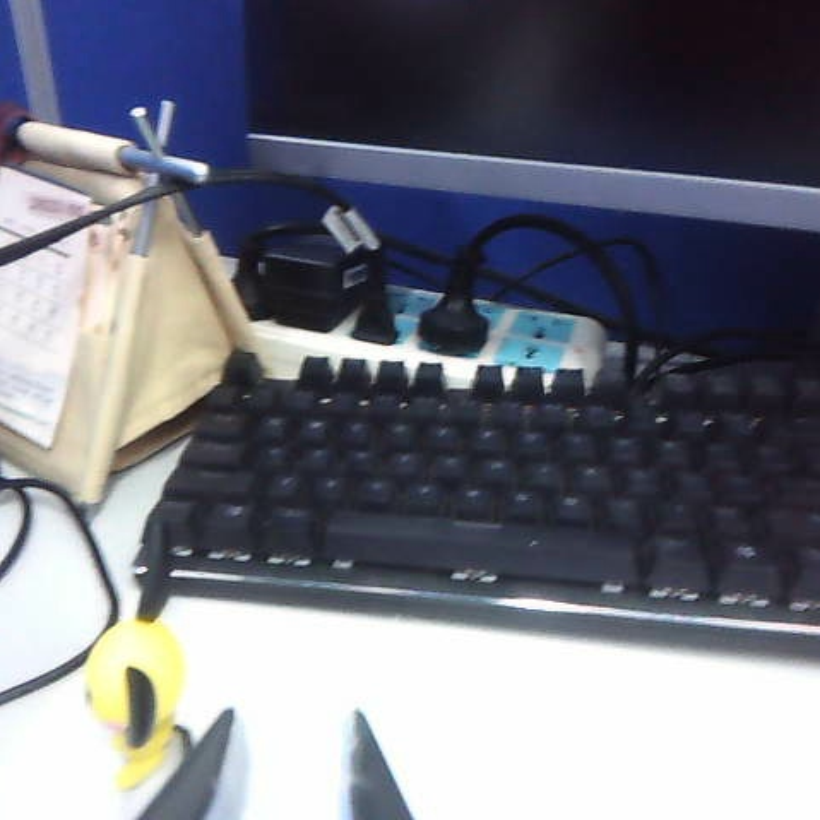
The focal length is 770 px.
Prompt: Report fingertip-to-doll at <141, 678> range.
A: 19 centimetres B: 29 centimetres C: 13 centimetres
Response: C: 13 centimetres

